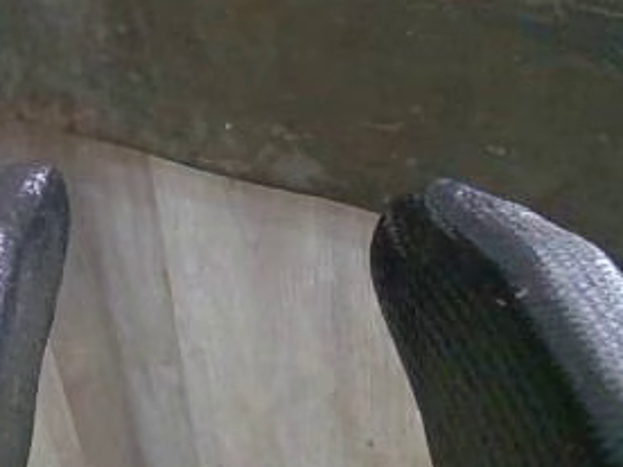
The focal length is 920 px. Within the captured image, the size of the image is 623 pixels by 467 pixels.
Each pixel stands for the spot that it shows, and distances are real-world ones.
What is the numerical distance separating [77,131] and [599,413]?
0.681 ft

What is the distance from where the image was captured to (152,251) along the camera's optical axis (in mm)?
301

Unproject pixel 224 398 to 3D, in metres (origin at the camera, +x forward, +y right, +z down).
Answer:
(0.350, -0.033, 0.061)

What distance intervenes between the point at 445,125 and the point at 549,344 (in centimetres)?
13.2

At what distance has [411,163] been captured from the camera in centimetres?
21.0

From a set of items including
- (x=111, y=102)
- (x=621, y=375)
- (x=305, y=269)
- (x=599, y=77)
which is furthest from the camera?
(x=305, y=269)

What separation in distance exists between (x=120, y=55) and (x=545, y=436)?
0.582ft

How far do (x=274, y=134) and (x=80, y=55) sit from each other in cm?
5.6

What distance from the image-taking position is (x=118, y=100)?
0.24 metres

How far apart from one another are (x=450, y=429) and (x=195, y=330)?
24.8cm

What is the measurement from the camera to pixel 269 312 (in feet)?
0.99

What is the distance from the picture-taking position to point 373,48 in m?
0.19

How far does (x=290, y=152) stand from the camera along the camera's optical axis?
8.79 inches

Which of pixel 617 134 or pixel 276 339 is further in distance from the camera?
pixel 276 339

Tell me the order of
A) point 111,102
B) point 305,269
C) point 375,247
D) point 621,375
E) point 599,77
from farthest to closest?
point 305,269 > point 111,102 > point 599,77 > point 375,247 > point 621,375

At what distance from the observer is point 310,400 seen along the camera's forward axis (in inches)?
12.88

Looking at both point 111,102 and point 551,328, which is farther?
point 111,102

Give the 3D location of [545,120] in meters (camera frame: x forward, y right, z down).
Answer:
(0.189, 0.045, -0.023)

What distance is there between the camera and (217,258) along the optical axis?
0.952 ft

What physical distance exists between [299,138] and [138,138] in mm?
49

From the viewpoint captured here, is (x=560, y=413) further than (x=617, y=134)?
No

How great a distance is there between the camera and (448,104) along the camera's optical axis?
196 mm

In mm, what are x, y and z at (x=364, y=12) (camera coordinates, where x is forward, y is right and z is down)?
(189, 11, -46)
